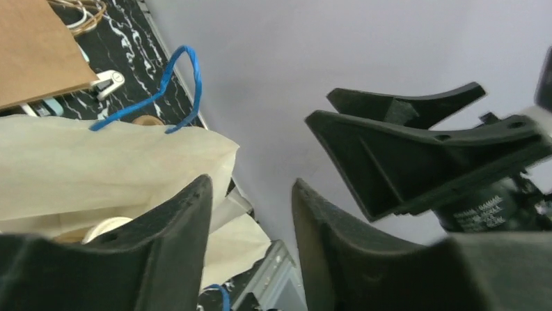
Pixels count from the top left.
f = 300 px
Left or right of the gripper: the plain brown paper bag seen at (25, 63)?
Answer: left
